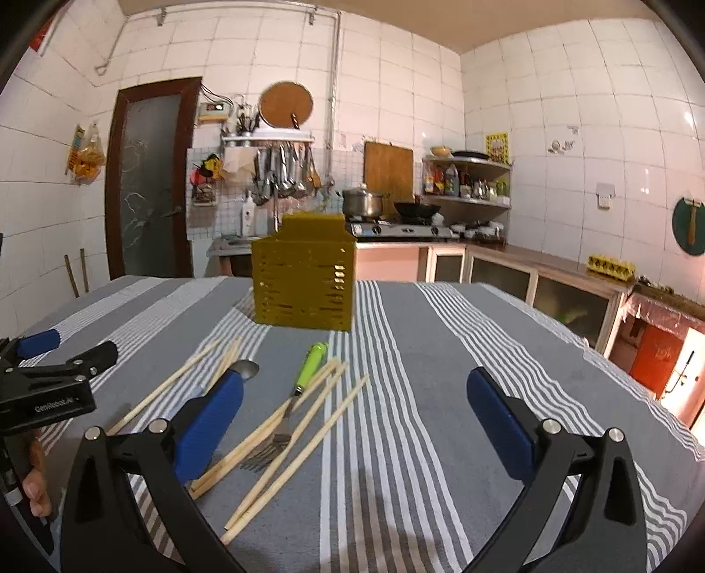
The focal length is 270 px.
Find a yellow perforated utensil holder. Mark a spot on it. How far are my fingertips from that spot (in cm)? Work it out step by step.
Where the fingertips would meet: at (355, 364), depth ≈ 12.9 cm
Yellow perforated utensil holder: at (304, 265), depth ≈ 37.8 cm
Ahead = object depth − fingertip depth = 37.8 − 12.9 = 24.9 cm
Right of the fingertips ≈ -6.9 cm
Down from the fingertips ≈ -7.0 cm
Distance = √(ahead² + right² + down²) = √(24.9² + (-6.9)² + (-7.0)²) = 26.8 cm
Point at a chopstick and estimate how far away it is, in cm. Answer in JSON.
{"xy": [280, 482], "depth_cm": 15.0}
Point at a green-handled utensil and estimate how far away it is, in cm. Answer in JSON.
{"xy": [260, 458], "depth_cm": 17.0}
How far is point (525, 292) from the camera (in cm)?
130.3
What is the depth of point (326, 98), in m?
1.573
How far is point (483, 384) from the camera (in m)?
0.091
